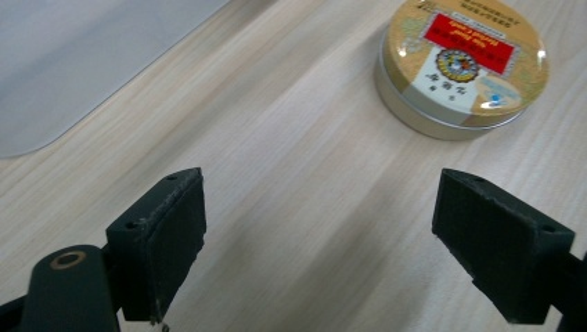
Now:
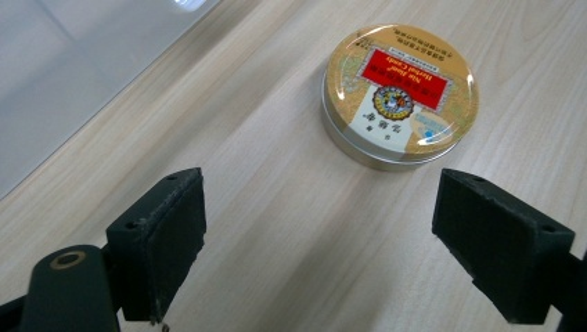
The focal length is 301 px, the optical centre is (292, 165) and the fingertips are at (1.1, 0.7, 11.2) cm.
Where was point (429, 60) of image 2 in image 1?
[495, 26]
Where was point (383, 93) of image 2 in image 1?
[447, 55]
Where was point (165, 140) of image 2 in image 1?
[215, 95]
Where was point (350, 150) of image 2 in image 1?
[408, 113]
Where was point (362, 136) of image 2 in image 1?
[425, 95]
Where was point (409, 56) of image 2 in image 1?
[473, 21]
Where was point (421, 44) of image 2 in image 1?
[486, 11]
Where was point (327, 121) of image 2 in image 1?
[384, 83]
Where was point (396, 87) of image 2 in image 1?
[460, 51]
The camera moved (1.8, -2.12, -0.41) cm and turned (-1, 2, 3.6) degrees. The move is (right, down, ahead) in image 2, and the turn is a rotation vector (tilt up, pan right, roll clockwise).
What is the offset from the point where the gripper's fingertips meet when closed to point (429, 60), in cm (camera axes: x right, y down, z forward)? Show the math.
Match in image 1: (495, 26)
Lens distortion: small
Corrected for the turn = (495, 26) rotated by (1, -2, -3.6) degrees = (473, 11)
Parallax in y = 11 - 60 = -49 px
Pixels from centre = 11 - 165 = -154 px
Depth = (focal length * move down - pixels from centre * move ahead) / parallax = (301 * (-2.12) - (-154) * (-0.41)) / (-49) = (-638.12 - 63.14) / (-49) = -701.26 / (-49) = 14.3 cm
Right of the camera = (x - centre x) * depth / focal length = (429 - 292) * 14.3 / 301 = 6.5 cm
Down from the camera = (y - centre y) * depth / focal length = (60 - 165) * 14.3 / 301 = -5.0 cm
Offset = (right, down, depth) - fingertips = (6.5, -5.0, 14.3) - (1.1, 0.7, 11.2) = (5.4, -5.7, 3.1) cm
Between the fingers? no
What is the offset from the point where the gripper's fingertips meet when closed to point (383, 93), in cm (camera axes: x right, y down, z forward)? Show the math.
Match in image 1: (447, 55)
Lens distortion: small
Corrected for the turn = (447, 55) rotated by (1, -2, -3.6) degrees = (428, 42)
Parallax in y = 42 - 93 = -51 px
Pixels from centre = 42 - 165 = -123 px
Depth = (focal length * move down - pixels from centre * move ahead) / parallax = (301 * (-2.12) - (-123) * (-0.41)) / (-51) = (-638.12 - 50.43) / (-51) = -688.55 / (-51) = 13.5 cm
Right of the camera = (x - centre x) * depth / focal length = (383 - 292) * 13.5 / 301 = 4.1 cm
Down from the camera = (y - centre y) * depth / focal length = (93 - 165) * 13.5 / 301 = -3.2 cm
Offset = (right, down, depth) - fingertips = (4.1, -3.2, 13.5) - (1.1, 0.7, 11.2) = (3.0, -3.9, 2.3) cm
Between the fingers? no
